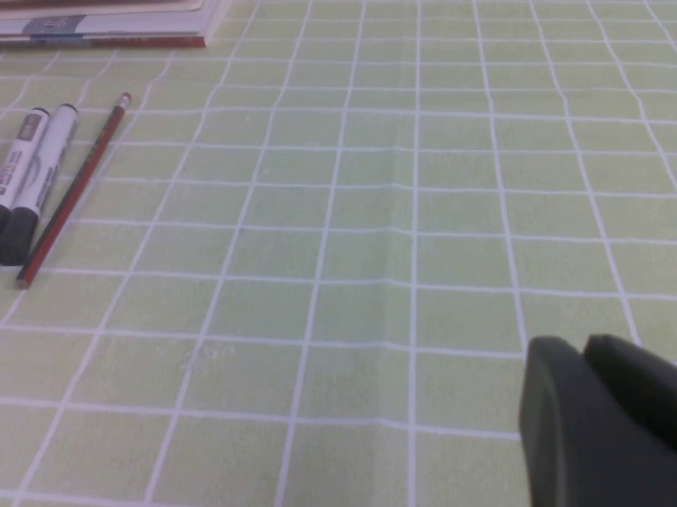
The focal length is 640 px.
* **viewer distance to point x=663, y=325:** 27.9 cm
* **farther object (point x=461, y=463 | point x=502, y=315):** point x=502, y=315
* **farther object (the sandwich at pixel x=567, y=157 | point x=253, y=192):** not in the image
